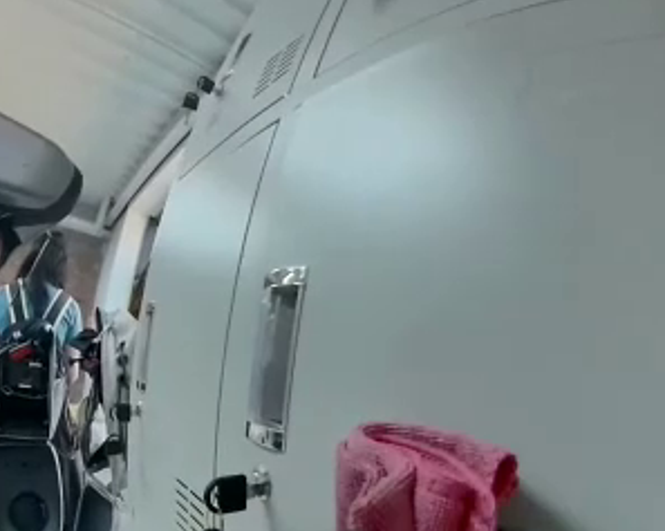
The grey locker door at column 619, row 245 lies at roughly 8.7 centimeters from the camera.
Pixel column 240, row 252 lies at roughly 27.4 centimeters from the camera.
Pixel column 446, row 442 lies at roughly 9.2 centimeters from the camera.
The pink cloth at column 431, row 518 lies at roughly 6.9 centimeters from the camera.
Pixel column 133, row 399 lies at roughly 41.0 centimeters from the camera.
